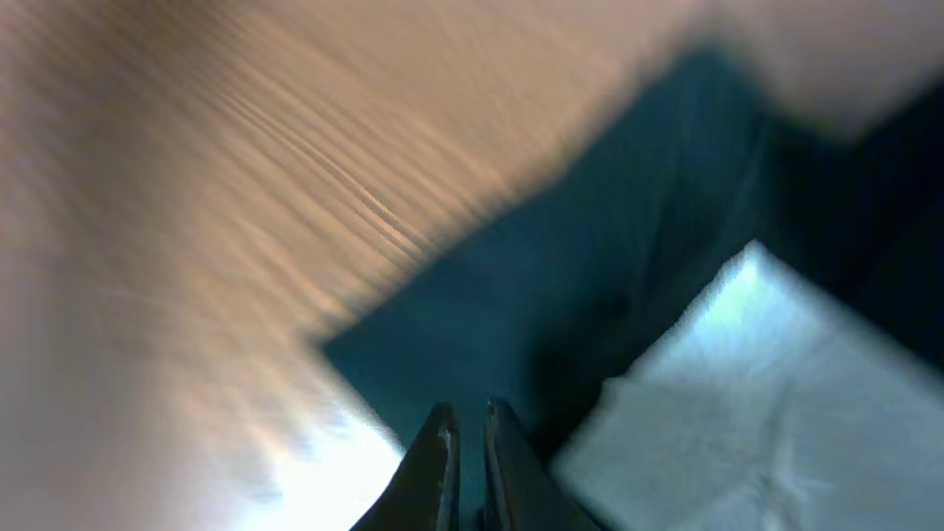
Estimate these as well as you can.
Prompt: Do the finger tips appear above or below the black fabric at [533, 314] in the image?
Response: below

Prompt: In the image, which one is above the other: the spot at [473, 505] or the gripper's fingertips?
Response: the gripper's fingertips

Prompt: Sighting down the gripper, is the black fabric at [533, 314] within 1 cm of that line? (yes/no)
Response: no

